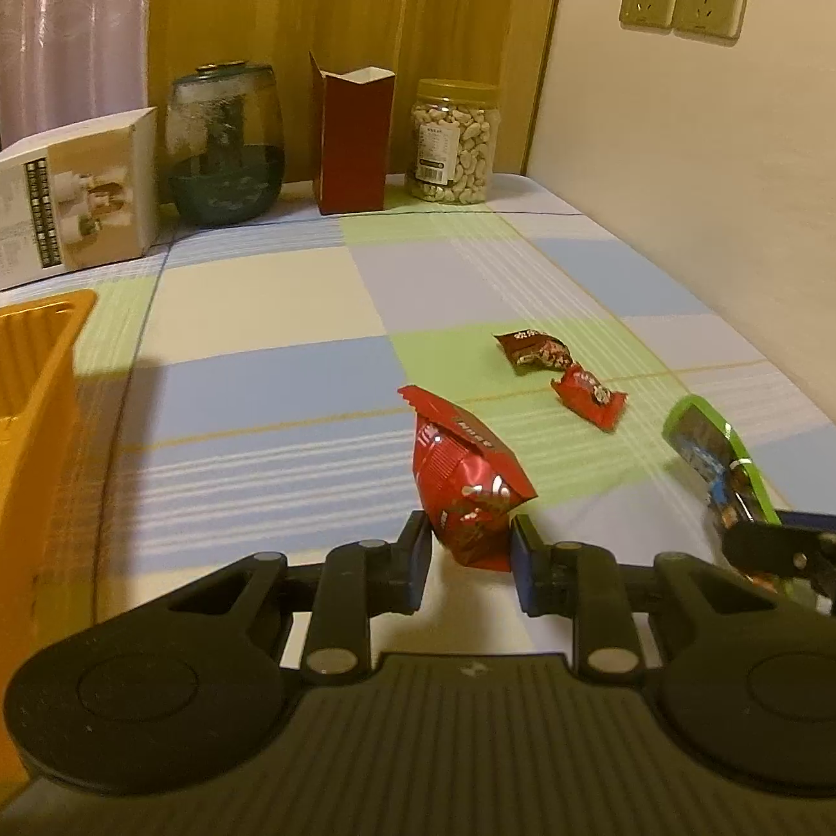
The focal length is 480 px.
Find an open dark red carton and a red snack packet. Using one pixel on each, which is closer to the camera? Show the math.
Open dark red carton: at (354, 137), depth: about 39.6 cm
Red snack packet: at (463, 480), depth: about 13.2 cm
Comparison: 13.2 < 39.6
Answer: red snack packet
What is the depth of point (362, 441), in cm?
23.1
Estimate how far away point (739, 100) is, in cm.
30.4
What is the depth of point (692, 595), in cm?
7.5
